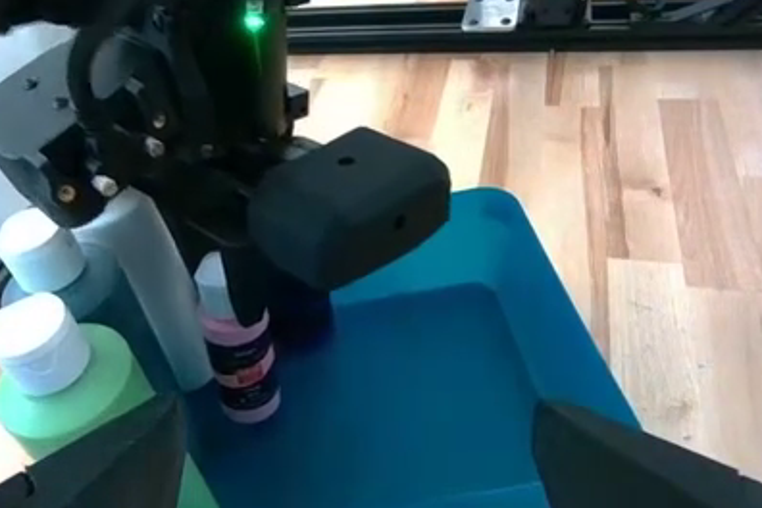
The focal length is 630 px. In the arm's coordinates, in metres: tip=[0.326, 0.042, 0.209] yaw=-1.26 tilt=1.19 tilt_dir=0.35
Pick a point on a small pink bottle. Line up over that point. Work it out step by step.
Small pink bottle: at (243, 364)
Spot straight below the gripper: below the image
Error right in the image: about -0.056 m
Error up in the image: about 0.142 m
Image right, in the arm's axes = (cos(yaw), sin(yaw)) = (cos(-1.26), sin(-1.26)) = (0.306, -0.952)
Image up, in the arm's axes = (-sin(yaw), cos(yaw)) = (0.952, 0.306)
Move = error right * image right + error up * image up = -0.056 * (0.306, -0.952) + 0.142 * (0.952, 0.306) = (0.118, 0.097) m
Goal = tip + move = (0.326, 0.042) + (0.118, 0.097) = (0.444, 0.139) m
Length of the move = sqrt(0.118^2 + 0.097^2) = 0.153 m
Lined up already (within 0.02 m)? 0.153 >= 0.02, so no
